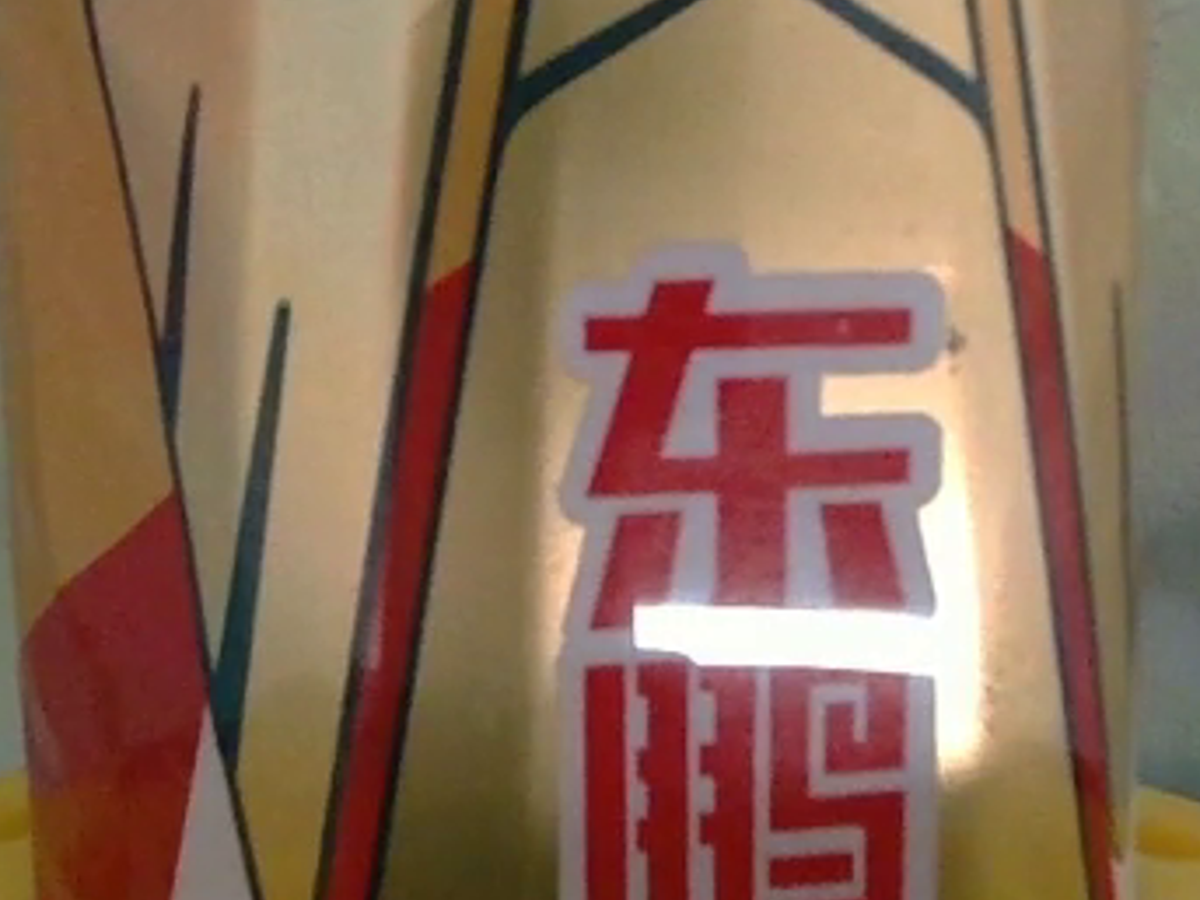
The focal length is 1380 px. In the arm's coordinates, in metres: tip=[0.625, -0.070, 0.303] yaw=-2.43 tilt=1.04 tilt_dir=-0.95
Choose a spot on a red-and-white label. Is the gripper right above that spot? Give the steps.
Red-and-white label: pixel (753, 600)
Spot straight below the gripper: (593, 847)
Offset right in the image ≈ -0.001 m
Offset up in the image ≈ -0.001 m
Image right, in the arm's axes = (cos(yaw), sin(yaw)) = (cos(-2.43), sin(-2.43)) = (-0.757, -0.653)
Image up, in the arm's axes = (-sin(yaw), cos(yaw)) = (0.653, -0.757)
Move = offset right × image right + offset up × image up = -0.001 × (-0.757, -0.653) + (-0.001) × (0.653, -0.757) = (0.000, 0.001) m
New position = tip + move = (0.625, -0.070) + (0.000, 0.001) = (0.625, -0.069) m
Distance to move = √(0.000² + 0.001²) = 0.001 m
Lined up (within 0.02 m)? 0.001 < 0.02, so yes
